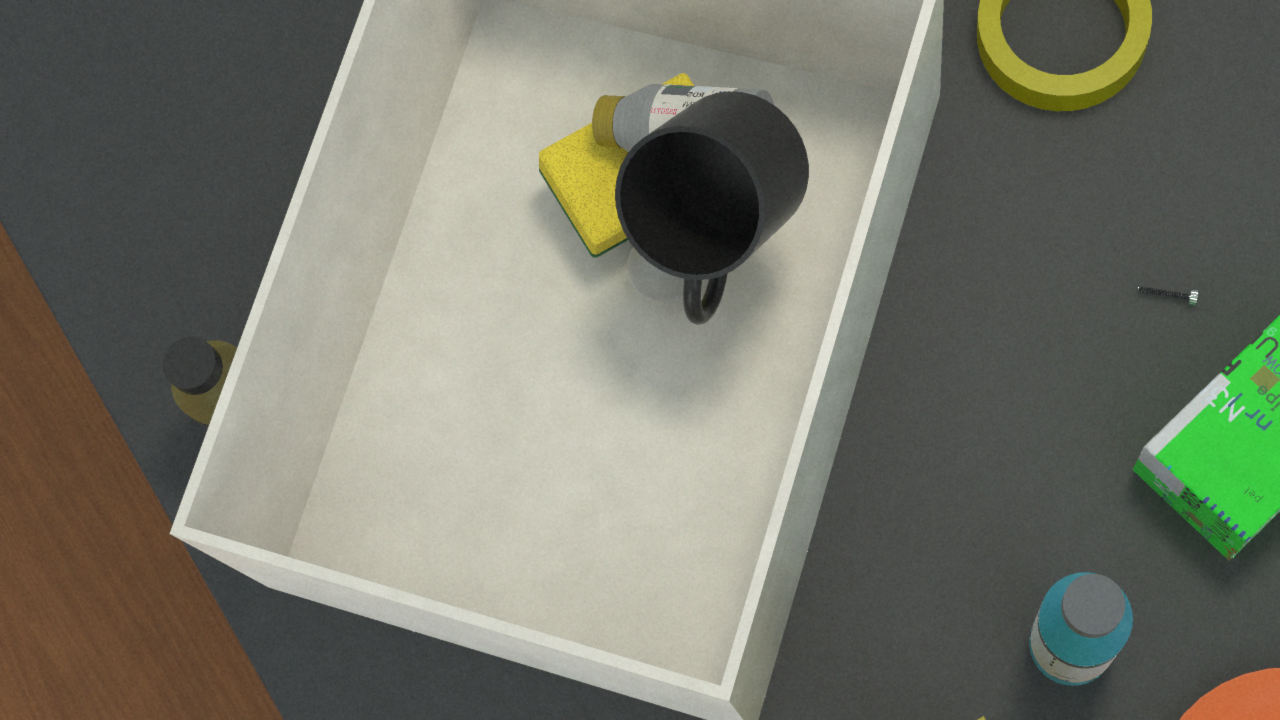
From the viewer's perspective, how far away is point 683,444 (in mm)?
1196

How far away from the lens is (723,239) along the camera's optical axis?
1.134 m

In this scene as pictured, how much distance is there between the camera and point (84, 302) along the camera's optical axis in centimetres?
127.2

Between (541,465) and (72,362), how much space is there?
90.3cm

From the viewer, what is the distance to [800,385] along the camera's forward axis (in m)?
1.197

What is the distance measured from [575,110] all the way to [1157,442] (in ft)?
1.341

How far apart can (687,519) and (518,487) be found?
0.336ft

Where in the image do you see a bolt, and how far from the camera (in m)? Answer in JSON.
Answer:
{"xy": [1189, 297], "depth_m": 1.178}

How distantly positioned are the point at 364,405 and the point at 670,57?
0.937 feet

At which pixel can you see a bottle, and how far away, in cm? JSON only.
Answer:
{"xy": [1080, 628], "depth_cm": 100.0}

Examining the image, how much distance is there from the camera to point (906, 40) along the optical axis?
3.814 feet

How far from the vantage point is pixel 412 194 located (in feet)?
4.121

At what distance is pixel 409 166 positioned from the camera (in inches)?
48.71

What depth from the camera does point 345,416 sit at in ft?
4.026

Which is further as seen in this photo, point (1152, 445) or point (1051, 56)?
point (1051, 56)

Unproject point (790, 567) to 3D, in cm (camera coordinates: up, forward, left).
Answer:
(-11.2, 110.4, -8.2)

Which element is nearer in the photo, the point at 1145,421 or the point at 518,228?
the point at 1145,421

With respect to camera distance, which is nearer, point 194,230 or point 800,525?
point 800,525

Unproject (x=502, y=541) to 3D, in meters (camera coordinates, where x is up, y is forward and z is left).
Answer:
(-0.106, 1.194, 0.081)
